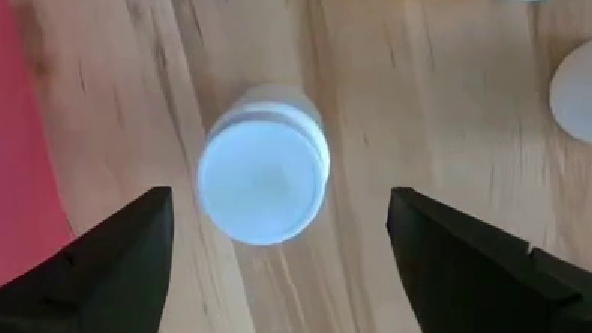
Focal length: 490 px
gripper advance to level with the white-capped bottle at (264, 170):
2.2 cm
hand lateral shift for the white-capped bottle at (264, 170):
0.5 cm left
